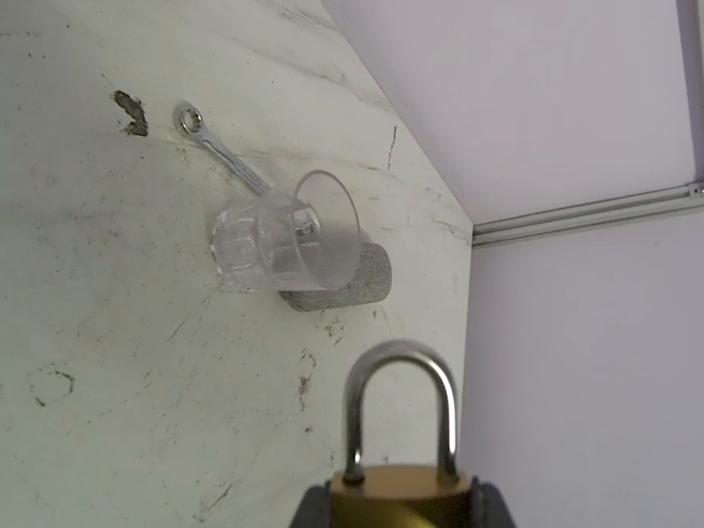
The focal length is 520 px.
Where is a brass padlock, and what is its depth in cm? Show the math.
Pixel: (399, 508)
Edge pixels: (329, 490), (469, 490)
Span in the image = 469 − 329 = 140 px
Physical span ≈ 2.2 cm
Depth = focal length × physical span ÷ span in the image = 520 × 2.2 ÷ 140 = 8.2 cm
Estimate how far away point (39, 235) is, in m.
0.294
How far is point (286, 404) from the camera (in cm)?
44.3
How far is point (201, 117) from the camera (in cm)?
40.2
